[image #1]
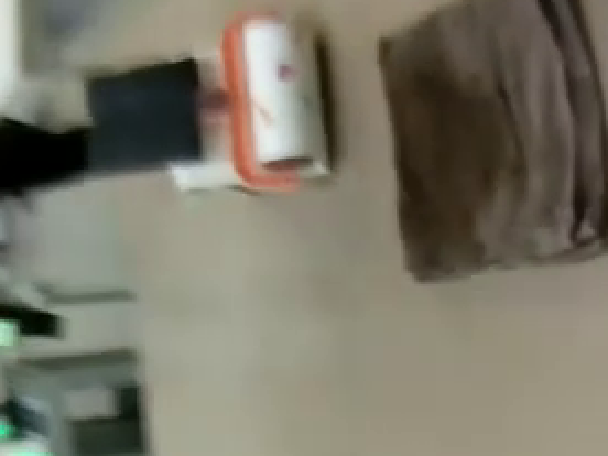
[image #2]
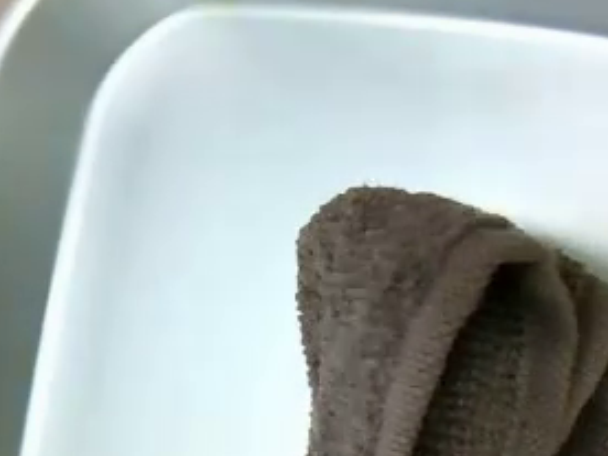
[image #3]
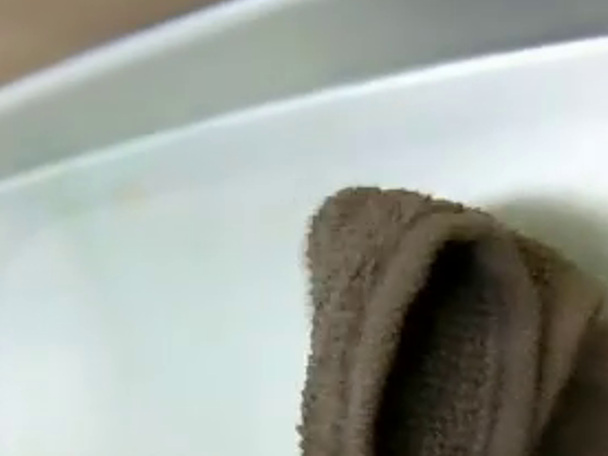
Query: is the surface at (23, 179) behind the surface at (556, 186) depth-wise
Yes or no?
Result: Yes.
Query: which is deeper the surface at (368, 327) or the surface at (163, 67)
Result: The surface at (163, 67).
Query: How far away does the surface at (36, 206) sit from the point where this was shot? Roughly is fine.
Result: 0.23 m.
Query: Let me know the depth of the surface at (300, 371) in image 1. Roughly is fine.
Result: 0.66 m.
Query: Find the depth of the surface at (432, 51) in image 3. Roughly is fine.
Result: 0.16 m.
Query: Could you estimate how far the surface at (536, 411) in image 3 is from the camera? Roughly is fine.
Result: 0.11 m.
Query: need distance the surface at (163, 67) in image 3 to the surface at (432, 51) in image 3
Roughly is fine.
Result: 0.06 m.
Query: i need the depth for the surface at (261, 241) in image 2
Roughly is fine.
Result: 0.17 m.
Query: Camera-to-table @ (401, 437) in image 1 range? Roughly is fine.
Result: 0.54 m.
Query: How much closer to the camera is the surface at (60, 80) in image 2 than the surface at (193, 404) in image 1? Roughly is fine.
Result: 0.67 m.
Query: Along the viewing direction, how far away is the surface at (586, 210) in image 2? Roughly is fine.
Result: 0.14 m.
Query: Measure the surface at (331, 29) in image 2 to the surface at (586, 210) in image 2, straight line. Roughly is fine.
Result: 0.06 m.
